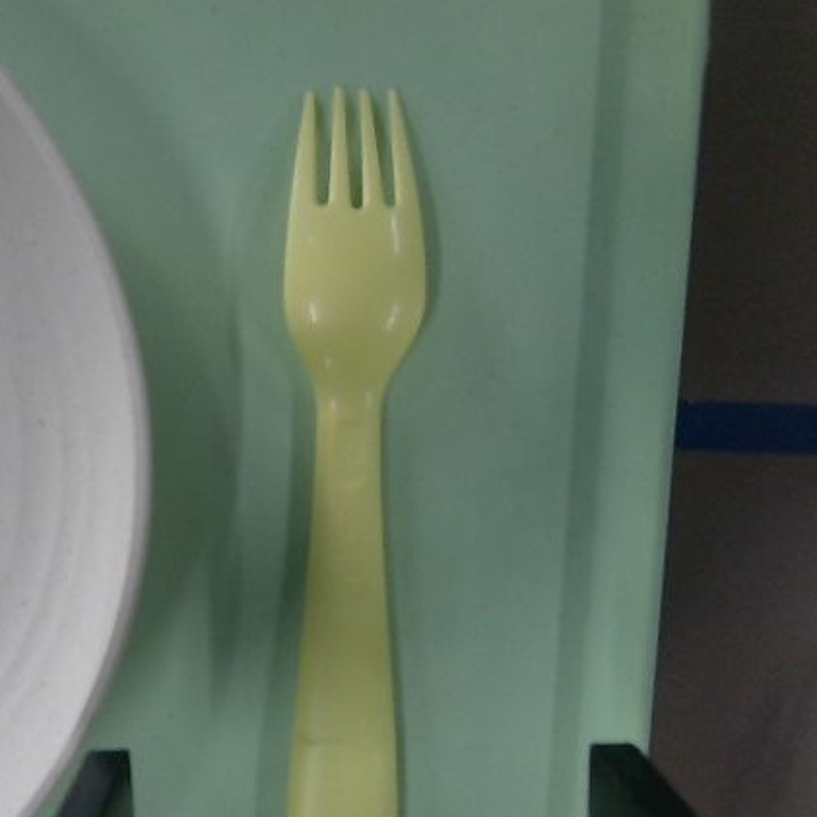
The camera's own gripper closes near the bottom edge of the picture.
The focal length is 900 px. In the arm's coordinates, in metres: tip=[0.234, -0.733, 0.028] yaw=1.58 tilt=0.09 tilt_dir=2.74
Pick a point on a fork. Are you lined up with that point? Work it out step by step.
Fork: pixel (356, 280)
Spot straight below the gripper: (349, 754)
Offset right in the picture ≈ 0.002 m
Offset up in the picture ≈ 0.090 m
Picture right, in the arm's axes = (cos(yaw), sin(yaw)) = (cos(1.58), sin(1.58)) = (-0.009, 1.000)
Picture up, in the arm's axes = (-sin(yaw), cos(yaw)) = (-1.000, -0.009)
Move = offset right × picture right + offset up × picture up = 0.002 × (-0.009, 1.000) + 0.090 × (-1.000, -0.009) = (-0.090, 0.001) m
New position = tip + move = (0.234, -0.733) + (-0.090, 0.001) = (0.144, -0.732) m
Length of the move = √((-0.090)² + 0.001²) = 0.090 m
Lined up (within 0.02 m)? 0.090 ≥ 0.02, so no
